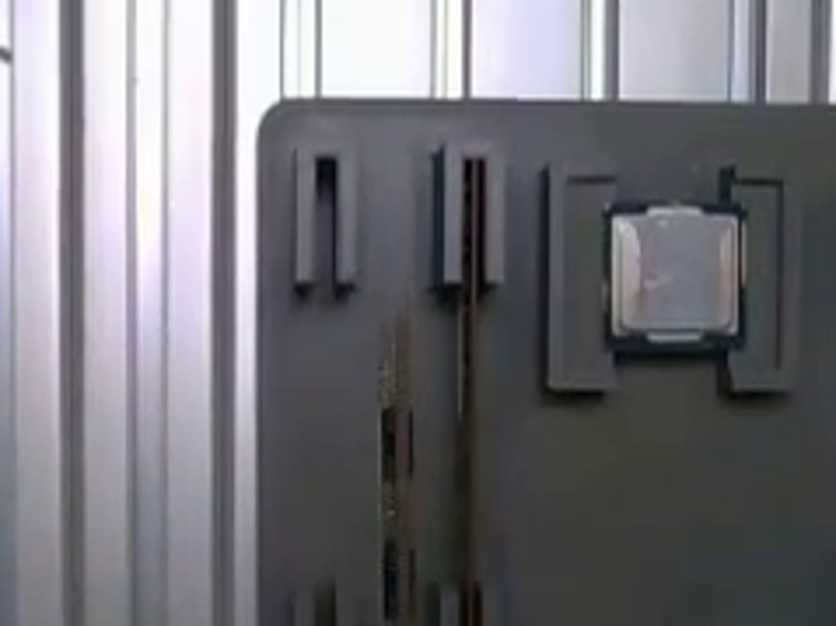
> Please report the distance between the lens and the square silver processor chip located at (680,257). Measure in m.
About 0.342m from the camera.
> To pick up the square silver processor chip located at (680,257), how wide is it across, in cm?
It measures about 3.3cm.
